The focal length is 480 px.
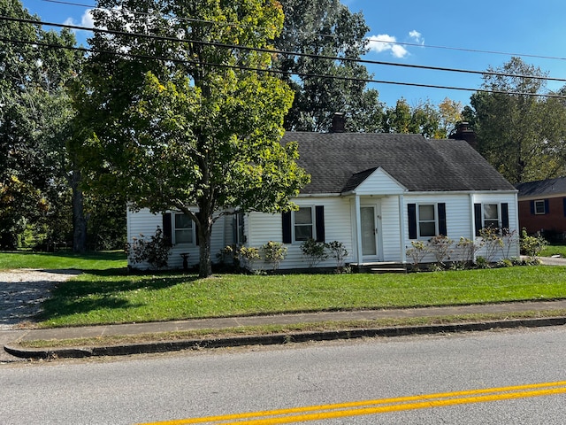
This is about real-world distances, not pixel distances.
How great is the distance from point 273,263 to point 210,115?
704 centimetres

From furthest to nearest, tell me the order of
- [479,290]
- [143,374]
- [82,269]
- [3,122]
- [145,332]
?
[3,122] → [82,269] → [479,290] → [145,332] → [143,374]

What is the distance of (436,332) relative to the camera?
30.5 feet

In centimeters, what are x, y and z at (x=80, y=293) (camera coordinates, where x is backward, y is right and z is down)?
(-1236, -519, 208)

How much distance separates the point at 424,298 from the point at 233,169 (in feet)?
19.6

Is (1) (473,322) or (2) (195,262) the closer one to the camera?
(1) (473,322)

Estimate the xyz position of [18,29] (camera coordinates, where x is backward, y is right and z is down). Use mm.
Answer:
(-29375, -16154, -11138)

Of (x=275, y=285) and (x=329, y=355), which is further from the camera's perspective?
(x=275, y=285)

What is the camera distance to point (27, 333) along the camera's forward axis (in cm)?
899

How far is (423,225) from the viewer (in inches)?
771

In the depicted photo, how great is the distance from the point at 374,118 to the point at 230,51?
25744 millimetres

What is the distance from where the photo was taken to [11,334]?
9.00 meters

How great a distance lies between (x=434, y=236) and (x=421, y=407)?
1497cm

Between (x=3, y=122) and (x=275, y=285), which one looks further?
(x=3, y=122)

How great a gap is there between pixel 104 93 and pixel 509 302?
38.2 feet

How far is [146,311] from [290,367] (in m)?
4.71

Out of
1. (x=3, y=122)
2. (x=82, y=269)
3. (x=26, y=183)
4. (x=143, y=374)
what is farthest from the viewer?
(x=26, y=183)

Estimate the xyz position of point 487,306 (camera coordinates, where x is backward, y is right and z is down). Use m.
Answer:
(-11.06, 4.70, 2.16)

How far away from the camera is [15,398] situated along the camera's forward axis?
5715 millimetres

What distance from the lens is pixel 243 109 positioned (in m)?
12.6

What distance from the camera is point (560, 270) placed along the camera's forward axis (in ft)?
54.3

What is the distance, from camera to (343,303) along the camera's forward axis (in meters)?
11.3

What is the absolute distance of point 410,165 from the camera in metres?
21.1
